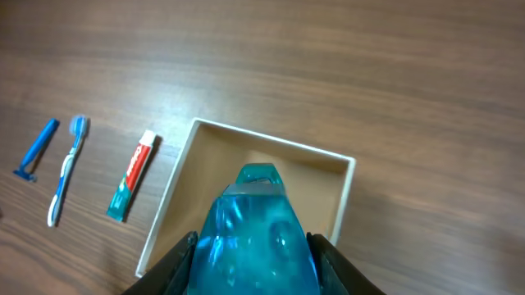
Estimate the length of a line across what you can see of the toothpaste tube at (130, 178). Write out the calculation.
Physical size ≈ 14.4 cm
Edge pixels: (113, 217), (151, 131)
Apparent size = √((151 - 113)² + (217 - 131)²) = 94 px
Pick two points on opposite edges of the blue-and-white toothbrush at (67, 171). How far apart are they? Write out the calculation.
Physical size ≈ 18.8 cm
Edge pixels: (54, 226), (82, 114)
Apparent size = √((82 - 54)² + (226 - 114)²) = 115 px
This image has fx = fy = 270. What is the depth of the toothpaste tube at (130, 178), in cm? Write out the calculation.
Distance = focal length · physical size / apparent size = 270 · 14.4 / 94 = 41.4 cm
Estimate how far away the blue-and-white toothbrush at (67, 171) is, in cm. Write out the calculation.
Distance = focal length · physical size / apparent size = 270 · 18.8 / 115 = 44.1 cm
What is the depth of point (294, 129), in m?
0.394
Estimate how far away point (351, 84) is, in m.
0.395
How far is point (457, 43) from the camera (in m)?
0.380
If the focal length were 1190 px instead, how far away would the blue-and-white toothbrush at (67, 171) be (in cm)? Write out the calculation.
Distance = focal length · physical size / apparent size = 1190 · 18.8 / 115 = 194.5 cm
